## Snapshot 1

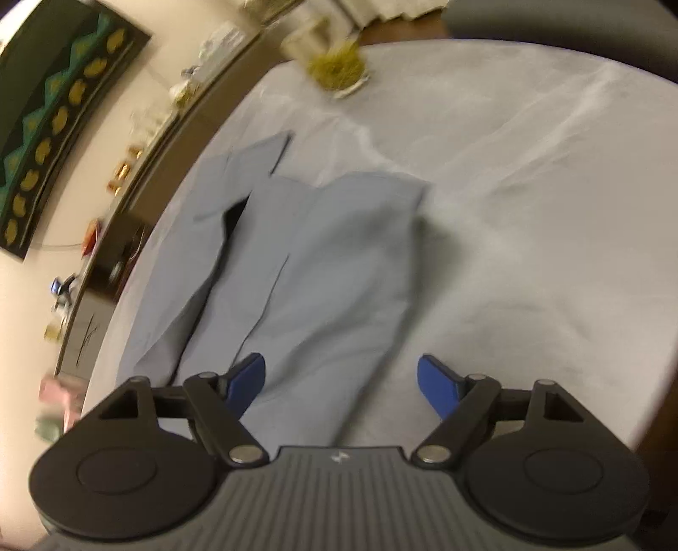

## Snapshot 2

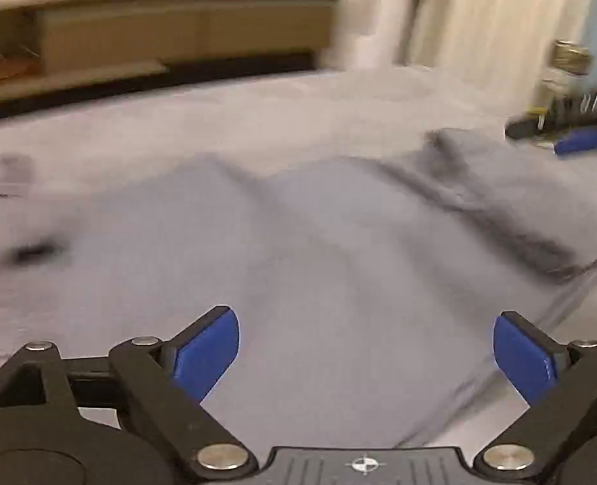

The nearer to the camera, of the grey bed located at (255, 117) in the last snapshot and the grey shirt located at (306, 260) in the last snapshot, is the grey shirt.
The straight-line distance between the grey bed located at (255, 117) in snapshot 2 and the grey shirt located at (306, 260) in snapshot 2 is 11.2 inches.
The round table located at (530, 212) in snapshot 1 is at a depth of 6.2 inches.
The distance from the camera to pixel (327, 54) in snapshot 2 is 80.8 inches.
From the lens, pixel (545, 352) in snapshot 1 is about 5.1 inches away.
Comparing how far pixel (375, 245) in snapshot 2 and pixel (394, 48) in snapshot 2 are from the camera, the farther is pixel (394, 48) in snapshot 2.
